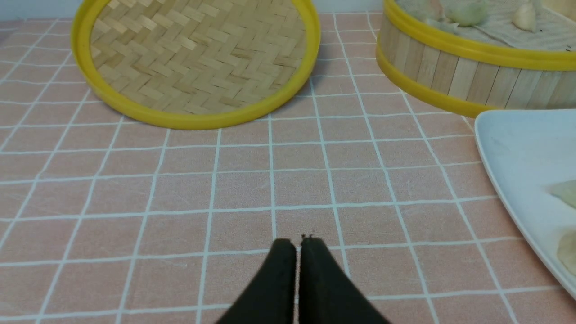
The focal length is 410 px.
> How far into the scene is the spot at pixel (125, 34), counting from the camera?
44.8 centimetres
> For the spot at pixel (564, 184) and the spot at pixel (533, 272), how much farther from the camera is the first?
5.5 centimetres
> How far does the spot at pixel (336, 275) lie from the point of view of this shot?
9.2 centimetres
